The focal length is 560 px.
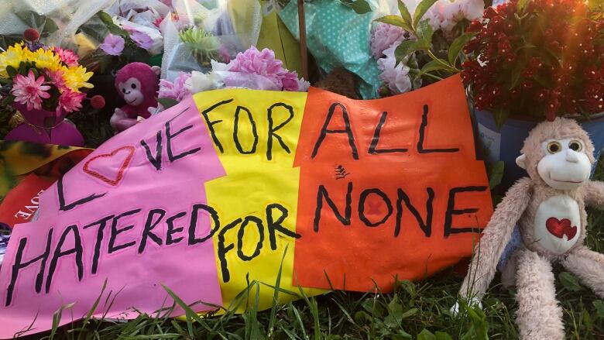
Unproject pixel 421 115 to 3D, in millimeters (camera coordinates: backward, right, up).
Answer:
(-1297, 277, 127)

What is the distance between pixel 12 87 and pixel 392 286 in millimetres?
1108

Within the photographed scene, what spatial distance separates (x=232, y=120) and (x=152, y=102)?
45 centimetres

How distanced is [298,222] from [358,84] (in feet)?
2.02

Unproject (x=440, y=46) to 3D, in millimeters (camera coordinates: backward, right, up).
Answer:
(-1476, 366, 327)

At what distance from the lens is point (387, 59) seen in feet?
4.85

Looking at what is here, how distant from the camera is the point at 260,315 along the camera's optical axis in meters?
1.01

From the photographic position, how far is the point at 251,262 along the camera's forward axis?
1.04 m

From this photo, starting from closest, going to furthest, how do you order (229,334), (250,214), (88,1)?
(229,334), (250,214), (88,1)

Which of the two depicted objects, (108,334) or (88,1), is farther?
(88,1)

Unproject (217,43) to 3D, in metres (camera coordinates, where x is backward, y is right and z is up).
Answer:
(-1.66, -0.25, 0.37)

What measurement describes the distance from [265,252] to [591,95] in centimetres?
67

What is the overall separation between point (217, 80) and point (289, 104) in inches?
9.1

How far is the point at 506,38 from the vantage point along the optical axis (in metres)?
1.01

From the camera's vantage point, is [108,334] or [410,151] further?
[410,151]

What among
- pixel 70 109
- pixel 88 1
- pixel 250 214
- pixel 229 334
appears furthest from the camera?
pixel 88 1

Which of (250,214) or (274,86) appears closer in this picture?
(250,214)

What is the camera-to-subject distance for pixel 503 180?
121cm

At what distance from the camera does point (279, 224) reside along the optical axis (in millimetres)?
1102

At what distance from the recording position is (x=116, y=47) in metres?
1.74

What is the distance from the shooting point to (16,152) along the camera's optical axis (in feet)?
4.56

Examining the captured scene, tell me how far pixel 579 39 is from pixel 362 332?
650 millimetres

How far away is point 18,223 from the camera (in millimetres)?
1256
